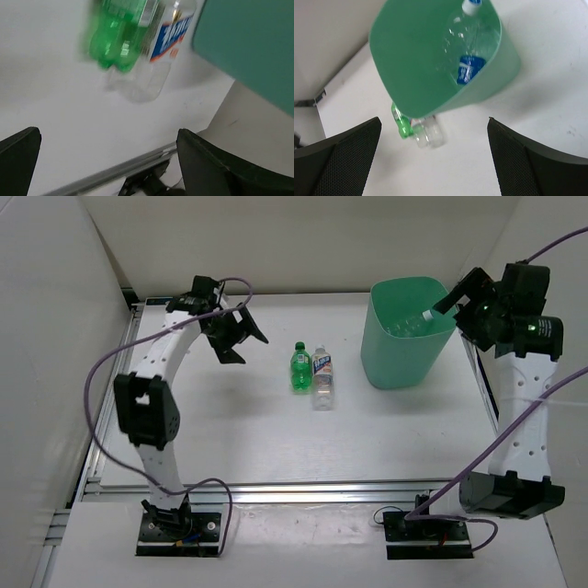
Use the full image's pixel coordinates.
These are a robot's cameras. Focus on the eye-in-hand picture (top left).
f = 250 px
> Exercise: find the lateral displacement from the fingertips to the green bottle @ (123, 11). (Unit: centimetres) Format: JSON Use signs: + is left.
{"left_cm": -1.3}
> What's the remaining forward stroke to the bin @ (265, 40) in centimetres? Format: JSON
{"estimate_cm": 21.6}
> What's the remaining forward stroke to the green bottle @ (123, 11) in centimetres? Format: JSON
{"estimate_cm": 16.3}
> what sideways move puts the gripper in line with the bin @ (265, 40) in centimetres? Format: JSON Positive means left.
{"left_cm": -21.8}
